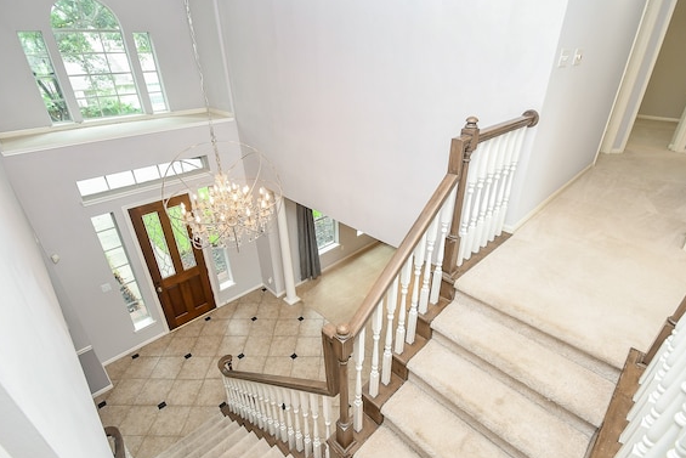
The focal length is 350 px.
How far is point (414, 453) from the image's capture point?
2017 millimetres

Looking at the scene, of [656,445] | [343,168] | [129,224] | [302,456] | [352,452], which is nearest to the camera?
[656,445]

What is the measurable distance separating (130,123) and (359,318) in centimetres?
539

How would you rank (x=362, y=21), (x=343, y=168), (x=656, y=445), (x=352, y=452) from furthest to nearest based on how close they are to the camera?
(x=343, y=168) → (x=362, y=21) → (x=352, y=452) → (x=656, y=445)

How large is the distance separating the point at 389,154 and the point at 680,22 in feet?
21.9

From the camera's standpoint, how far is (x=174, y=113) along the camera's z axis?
19.3 feet

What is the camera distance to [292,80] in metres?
4.26

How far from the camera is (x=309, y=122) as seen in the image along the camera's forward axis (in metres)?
4.32

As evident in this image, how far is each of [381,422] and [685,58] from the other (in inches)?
330

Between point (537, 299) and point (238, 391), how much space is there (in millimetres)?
3147

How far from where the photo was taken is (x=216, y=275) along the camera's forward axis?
646cm

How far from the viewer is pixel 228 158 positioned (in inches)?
232

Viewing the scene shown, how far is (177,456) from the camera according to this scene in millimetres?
4136

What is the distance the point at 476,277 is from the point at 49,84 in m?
5.89

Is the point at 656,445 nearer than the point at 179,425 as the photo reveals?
Yes

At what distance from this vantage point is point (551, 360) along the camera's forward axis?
6.47ft

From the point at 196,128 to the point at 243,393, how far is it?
12.5 ft

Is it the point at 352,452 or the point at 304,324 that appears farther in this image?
the point at 304,324

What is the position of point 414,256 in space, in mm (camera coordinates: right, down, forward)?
(426, 164, 2059)

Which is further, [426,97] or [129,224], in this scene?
[129,224]

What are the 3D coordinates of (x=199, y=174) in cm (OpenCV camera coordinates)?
(-229, -88, 571)

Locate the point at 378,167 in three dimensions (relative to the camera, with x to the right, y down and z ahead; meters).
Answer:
(0.38, -0.67, 3.73)

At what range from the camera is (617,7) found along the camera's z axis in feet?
9.31
